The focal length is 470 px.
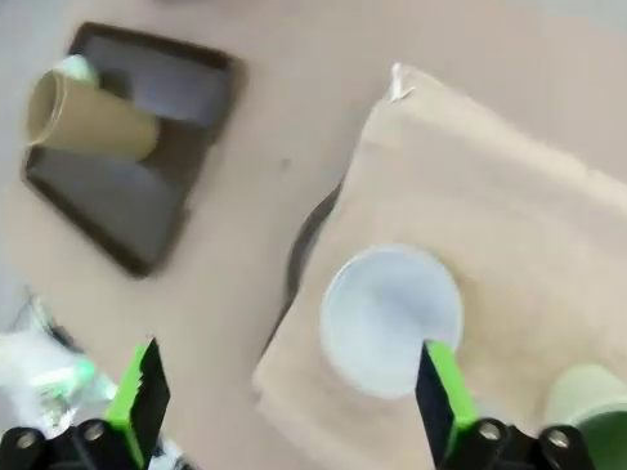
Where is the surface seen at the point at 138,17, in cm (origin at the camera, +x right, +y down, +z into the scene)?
(-26.3, -33.3, 62.3)

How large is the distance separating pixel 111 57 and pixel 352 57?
404mm

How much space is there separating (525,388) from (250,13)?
501mm

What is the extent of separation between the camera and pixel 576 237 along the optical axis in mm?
337

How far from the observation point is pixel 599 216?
12.74 inches

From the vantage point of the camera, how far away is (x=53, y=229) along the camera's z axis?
2.174 ft

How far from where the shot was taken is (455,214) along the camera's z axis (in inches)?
15.19

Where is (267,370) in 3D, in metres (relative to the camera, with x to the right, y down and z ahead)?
(-0.043, 0.129, 0.431)

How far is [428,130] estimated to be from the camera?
388 millimetres

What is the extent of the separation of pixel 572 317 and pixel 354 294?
183mm

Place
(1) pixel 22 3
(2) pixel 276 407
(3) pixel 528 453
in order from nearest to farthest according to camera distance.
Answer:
(3) pixel 528 453 < (2) pixel 276 407 < (1) pixel 22 3

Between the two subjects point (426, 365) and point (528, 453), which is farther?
point (426, 365)

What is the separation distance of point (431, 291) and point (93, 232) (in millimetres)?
456

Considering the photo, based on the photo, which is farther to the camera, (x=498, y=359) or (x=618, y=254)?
(x=498, y=359)

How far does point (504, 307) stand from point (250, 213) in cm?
27.3

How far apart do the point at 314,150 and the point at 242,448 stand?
32.8 centimetres

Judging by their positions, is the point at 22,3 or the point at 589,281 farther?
the point at 22,3

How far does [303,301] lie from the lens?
0.43 m

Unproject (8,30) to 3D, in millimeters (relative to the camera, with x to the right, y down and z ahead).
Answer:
(-2209, -1509, 2664)

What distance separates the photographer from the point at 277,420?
1.488 ft

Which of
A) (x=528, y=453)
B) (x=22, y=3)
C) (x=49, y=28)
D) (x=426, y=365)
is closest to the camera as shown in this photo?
(x=528, y=453)

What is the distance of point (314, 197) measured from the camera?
1.508 ft

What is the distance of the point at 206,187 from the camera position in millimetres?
523
